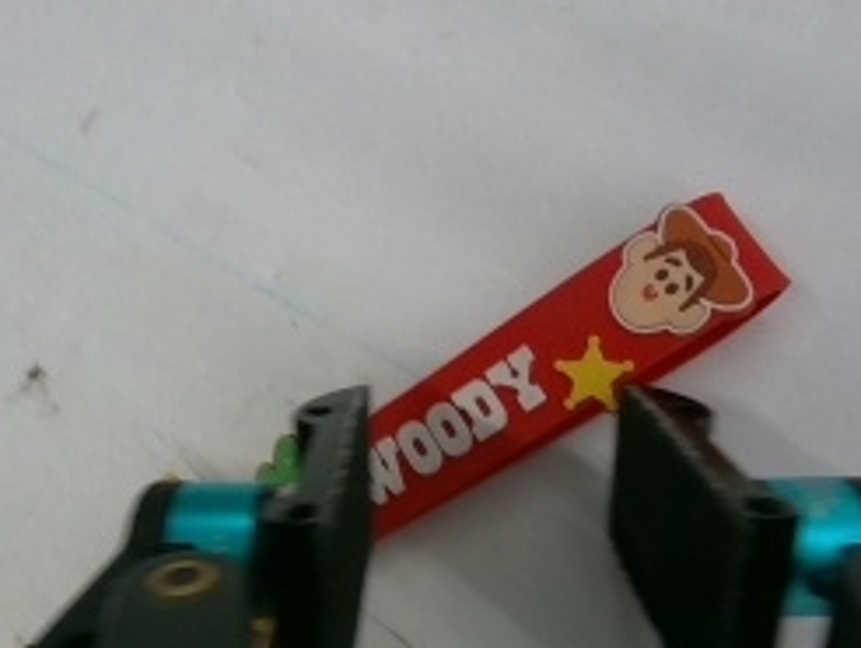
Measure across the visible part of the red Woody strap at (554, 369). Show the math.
Real size: about 1.8 cm
Edges: (518, 316), (586, 414)
Apparent size = sqrt((586 - 518)^2 + (414 - 316)^2) = 119 px
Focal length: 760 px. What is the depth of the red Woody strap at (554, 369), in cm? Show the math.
Depth = focal length * real size / apparent size = 760 * 1.8 / 119 = 11.5 cm
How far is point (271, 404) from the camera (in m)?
0.133
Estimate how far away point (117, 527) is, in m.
0.139
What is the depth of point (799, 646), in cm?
8.4
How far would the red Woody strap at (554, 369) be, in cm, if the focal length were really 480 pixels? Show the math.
Depth = focal length * real size / apparent size = 480 * 1.8 / 119 = 7.3 cm
